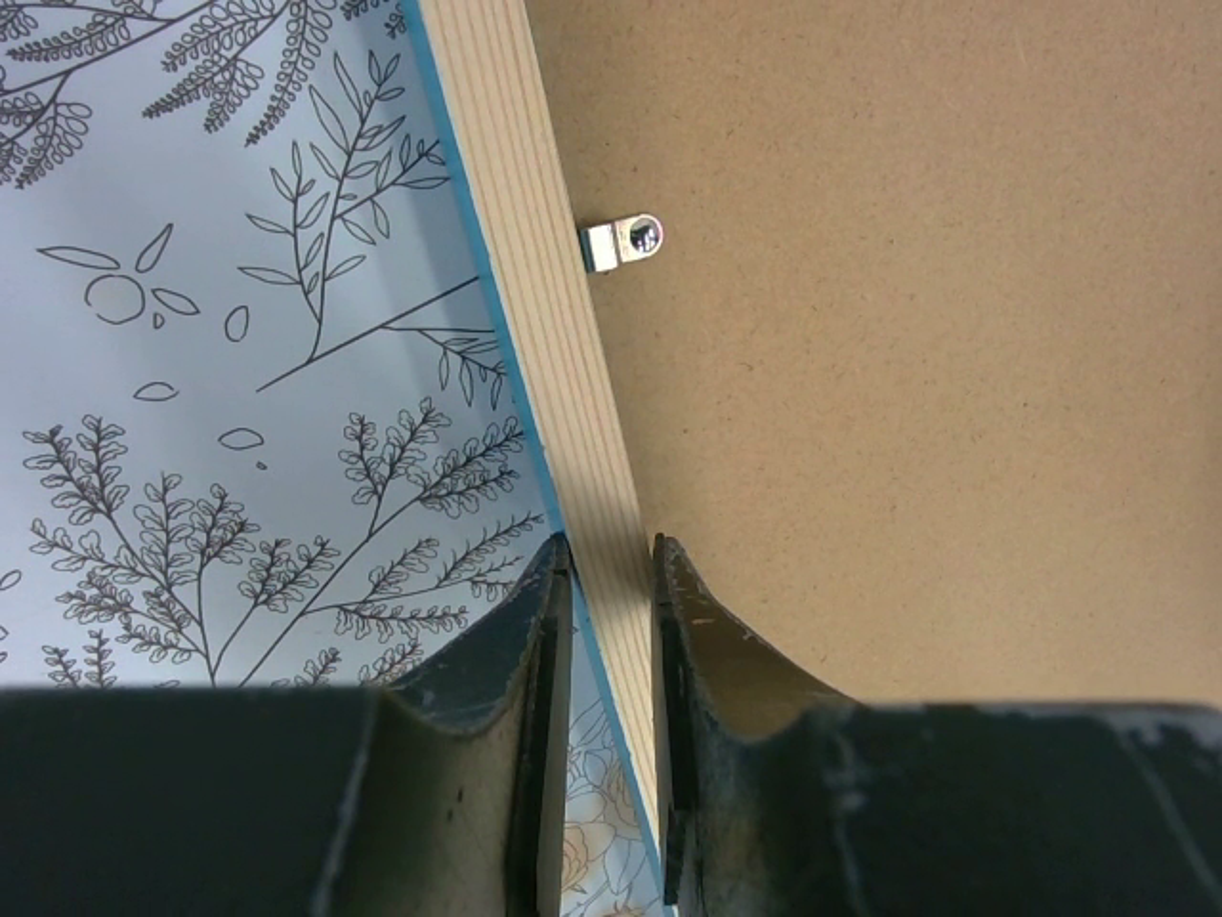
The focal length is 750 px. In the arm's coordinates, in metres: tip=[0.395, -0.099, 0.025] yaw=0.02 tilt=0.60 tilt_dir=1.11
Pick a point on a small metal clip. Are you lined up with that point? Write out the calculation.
Small metal clip: pixel (625, 239)
Where the gripper would land, going straight down: (597, 537)
Offset right in the image: about 0.003 m
Offset up in the image: about 0.061 m
Image right, in the arm's axes = (cos(yaw), sin(yaw)) = (cos(0.02), sin(0.02)) = (1.000, 0.020)
Image up, in the arm's axes = (-sin(yaw), cos(yaw)) = (-0.020, 1.000)
Move = offset right * image right + offset up * image up = 0.003 * (1.000, 0.020) + 0.061 * (-0.020, 1.000) = (0.002, 0.061) m
Goal = tip + move = (0.395, -0.099) + (0.002, 0.061) = (0.397, -0.038) m
Length of the move = sqrt(0.002^2 + 0.061^2) = 0.061 m
Lined up (within 0.02 m)? 0.061 >= 0.02, so no
